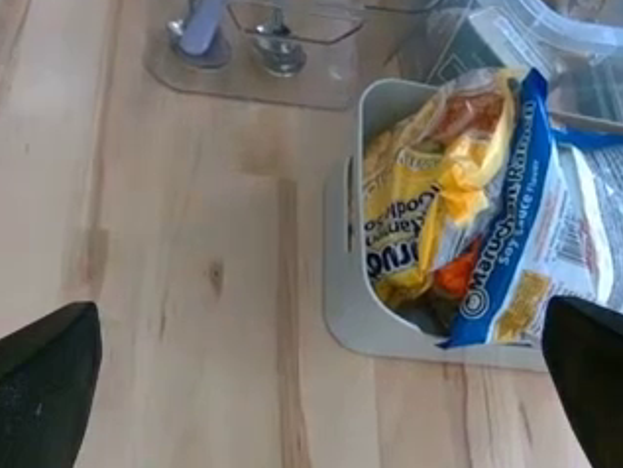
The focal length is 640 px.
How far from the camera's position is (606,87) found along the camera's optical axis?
1.207ft

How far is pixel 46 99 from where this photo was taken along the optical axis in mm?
373

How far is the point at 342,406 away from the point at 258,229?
0.367 ft

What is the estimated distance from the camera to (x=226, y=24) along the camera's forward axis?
1.408ft

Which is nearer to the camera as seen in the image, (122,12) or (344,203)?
(344,203)

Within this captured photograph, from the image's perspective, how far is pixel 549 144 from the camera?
0.991 feet

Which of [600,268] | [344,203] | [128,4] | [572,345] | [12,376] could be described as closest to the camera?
[12,376]

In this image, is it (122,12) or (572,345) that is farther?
(122,12)

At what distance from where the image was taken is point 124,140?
378mm

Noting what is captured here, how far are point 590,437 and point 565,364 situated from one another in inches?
0.46

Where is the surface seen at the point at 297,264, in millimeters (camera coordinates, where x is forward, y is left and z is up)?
(379, 9, -18)

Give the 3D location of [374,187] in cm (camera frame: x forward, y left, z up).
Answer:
(33.5, -3.2, 2.4)

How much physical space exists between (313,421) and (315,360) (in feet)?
0.108

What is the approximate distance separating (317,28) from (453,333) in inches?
9.83

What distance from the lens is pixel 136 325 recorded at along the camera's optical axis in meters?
0.336

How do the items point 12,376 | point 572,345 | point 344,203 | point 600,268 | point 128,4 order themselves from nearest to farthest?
point 12,376, point 572,345, point 600,268, point 344,203, point 128,4

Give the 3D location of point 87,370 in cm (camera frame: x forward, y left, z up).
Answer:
(9.8, 3.5, -2.1)

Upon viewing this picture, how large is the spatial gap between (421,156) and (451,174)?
0.090 feet

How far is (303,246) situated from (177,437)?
0.131 meters

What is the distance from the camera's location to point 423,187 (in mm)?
308

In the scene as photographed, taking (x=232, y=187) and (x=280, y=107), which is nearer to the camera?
(x=232, y=187)

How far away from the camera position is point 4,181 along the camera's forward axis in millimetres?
345

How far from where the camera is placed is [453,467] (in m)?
0.357
